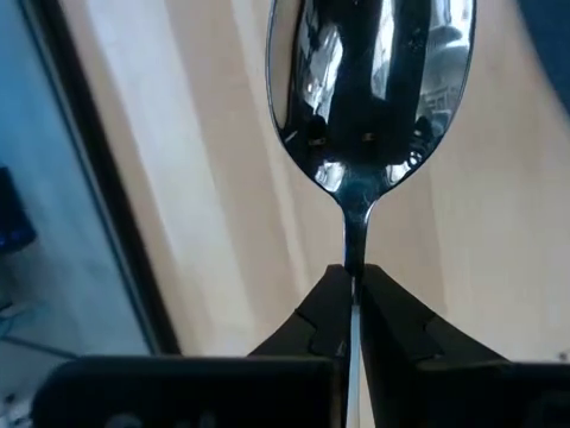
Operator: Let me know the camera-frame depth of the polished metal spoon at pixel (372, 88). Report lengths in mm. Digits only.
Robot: 86
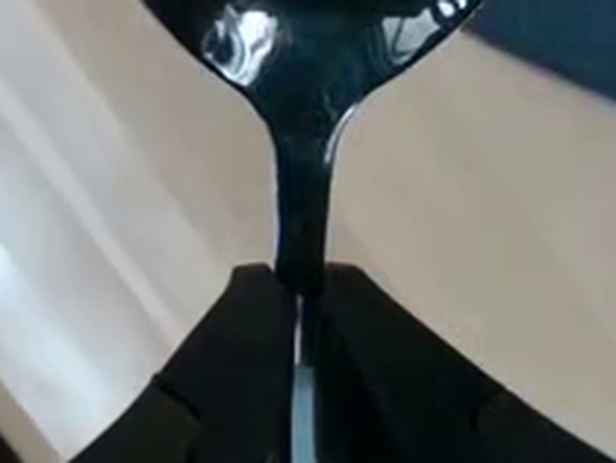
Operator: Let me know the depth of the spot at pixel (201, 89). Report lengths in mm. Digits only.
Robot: 249
